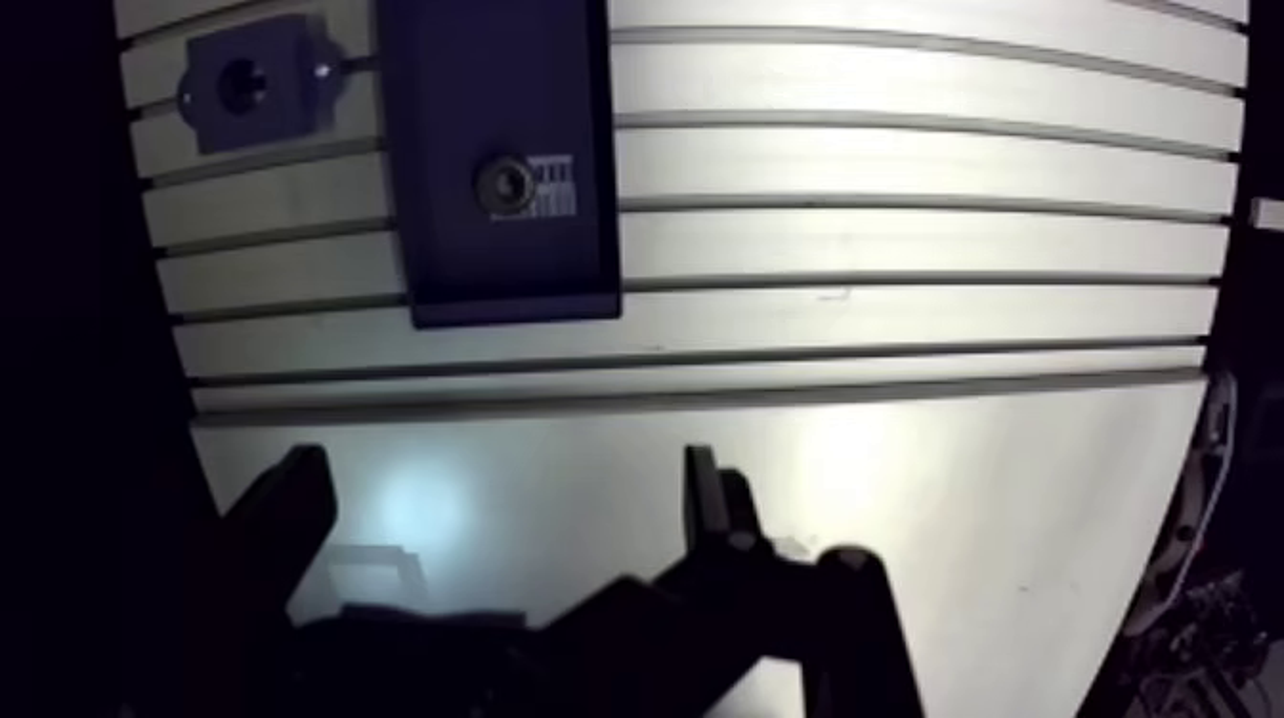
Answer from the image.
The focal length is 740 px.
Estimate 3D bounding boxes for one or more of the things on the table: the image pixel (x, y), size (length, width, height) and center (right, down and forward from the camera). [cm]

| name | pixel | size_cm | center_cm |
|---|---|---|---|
| purple block with hole | [272, 79] | [11.1, 7.4, 3.0] | [-23.1, -16.7, 37.5] |

